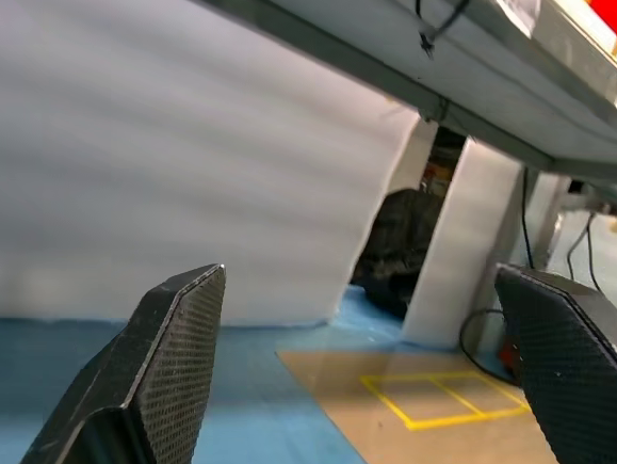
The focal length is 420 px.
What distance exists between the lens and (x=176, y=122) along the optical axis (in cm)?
52.1

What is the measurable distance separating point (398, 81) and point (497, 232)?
0.45 metres

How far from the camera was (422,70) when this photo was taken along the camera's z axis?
1.673ft

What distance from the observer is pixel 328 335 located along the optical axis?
0.77m

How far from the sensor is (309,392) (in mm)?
549

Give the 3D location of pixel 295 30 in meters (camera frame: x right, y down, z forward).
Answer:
(-0.014, -0.227, 0.468)

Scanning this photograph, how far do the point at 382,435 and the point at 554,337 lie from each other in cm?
47.5

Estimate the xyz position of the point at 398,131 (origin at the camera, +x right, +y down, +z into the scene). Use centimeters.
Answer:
(15.3, -17.1, 71.0)

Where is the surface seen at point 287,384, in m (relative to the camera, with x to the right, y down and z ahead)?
(-0.028, 0.202, 0.551)

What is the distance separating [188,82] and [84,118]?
12.7 cm

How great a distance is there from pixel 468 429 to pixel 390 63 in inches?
19.76

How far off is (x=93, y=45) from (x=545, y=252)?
90.9 cm

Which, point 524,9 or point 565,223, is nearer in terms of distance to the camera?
point 524,9

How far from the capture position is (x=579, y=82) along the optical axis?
0.34 m

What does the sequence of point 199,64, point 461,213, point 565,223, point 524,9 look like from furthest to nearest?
point 565,223
point 461,213
point 199,64
point 524,9

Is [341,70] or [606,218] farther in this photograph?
[606,218]

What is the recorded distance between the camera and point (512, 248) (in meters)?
0.85

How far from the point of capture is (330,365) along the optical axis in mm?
648

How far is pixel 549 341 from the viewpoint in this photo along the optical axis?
0.08 meters

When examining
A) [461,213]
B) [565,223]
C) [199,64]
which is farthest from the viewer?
[565,223]

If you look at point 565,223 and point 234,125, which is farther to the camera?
point 565,223

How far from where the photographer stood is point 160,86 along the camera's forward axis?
497 millimetres

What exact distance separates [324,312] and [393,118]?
0.37 m
